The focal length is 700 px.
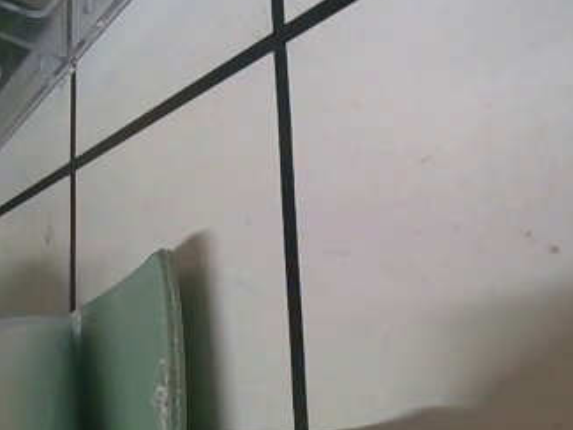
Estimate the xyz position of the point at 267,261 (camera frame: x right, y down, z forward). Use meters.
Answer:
(-0.004, 0.009, 0.138)

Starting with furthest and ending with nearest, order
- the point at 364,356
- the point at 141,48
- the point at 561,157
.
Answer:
the point at 141,48 > the point at 364,356 > the point at 561,157

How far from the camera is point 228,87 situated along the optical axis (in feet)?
0.509

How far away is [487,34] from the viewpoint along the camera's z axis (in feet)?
0.334

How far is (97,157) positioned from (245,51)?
0.072 m

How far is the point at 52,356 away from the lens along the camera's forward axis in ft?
0.598

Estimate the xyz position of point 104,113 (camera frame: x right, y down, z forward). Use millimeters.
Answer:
(-50, -28, 203)

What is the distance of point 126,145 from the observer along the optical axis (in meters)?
0.191

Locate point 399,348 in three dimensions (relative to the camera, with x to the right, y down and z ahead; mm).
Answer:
(18, 21, 109)

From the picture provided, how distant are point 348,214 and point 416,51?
30 millimetres

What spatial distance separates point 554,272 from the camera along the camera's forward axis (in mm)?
89

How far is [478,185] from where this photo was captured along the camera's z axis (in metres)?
0.100

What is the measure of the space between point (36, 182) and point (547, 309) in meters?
0.191

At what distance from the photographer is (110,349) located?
17.9 cm

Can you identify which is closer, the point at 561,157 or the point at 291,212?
the point at 561,157

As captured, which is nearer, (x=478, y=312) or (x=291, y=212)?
(x=478, y=312)

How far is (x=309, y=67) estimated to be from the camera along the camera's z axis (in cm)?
13.4

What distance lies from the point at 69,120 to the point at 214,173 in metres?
0.086

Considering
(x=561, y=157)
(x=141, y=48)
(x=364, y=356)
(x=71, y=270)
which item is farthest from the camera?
(x=71, y=270)

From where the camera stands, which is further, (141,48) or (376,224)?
(141,48)

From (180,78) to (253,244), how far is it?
0.052m

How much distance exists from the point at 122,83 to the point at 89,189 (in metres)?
0.032

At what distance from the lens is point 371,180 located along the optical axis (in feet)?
0.386
